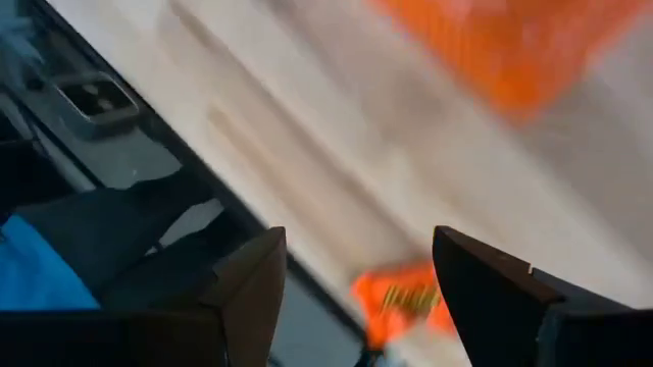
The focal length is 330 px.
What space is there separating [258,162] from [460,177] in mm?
150

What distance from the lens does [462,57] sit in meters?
0.18

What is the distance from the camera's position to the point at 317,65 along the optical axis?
21.4cm

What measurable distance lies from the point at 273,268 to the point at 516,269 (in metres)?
0.06

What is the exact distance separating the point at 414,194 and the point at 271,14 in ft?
0.49

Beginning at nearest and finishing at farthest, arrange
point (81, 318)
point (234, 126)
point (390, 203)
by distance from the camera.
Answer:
point (81, 318)
point (390, 203)
point (234, 126)

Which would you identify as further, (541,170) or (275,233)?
(541,170)

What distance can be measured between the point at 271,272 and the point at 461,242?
0.171 feet

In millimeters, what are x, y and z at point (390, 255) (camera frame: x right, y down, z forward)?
(43, 53, 246)

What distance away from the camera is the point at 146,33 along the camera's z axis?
0.26 m

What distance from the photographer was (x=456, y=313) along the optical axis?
9.0cm

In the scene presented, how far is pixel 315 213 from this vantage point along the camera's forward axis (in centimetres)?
25.9

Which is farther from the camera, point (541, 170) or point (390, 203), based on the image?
point (390, 203)

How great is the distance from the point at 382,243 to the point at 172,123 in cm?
20.3

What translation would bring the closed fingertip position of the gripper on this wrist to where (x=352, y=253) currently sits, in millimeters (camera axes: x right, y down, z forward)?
(5, 36, 150)

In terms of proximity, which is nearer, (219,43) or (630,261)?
(630,261)

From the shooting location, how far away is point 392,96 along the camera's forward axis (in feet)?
0.67

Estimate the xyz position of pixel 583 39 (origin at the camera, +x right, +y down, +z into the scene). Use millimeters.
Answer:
(119, -69, 156)

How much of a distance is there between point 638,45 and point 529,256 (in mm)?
123

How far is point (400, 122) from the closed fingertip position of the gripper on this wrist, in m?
0.12

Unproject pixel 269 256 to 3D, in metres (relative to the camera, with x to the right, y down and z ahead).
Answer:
(-0.016, 0.018, 0.084)

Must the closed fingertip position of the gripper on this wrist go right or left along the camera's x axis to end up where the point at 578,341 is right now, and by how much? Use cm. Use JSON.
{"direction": "right", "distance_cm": 2.8}

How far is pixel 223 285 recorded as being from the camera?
0.07 m

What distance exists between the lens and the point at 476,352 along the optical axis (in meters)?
0.08

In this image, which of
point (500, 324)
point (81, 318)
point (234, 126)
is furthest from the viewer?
point (234, 126)

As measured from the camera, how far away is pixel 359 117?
0.22 m

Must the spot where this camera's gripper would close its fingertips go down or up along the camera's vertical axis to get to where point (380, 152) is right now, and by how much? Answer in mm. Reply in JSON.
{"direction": "up", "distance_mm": 40}
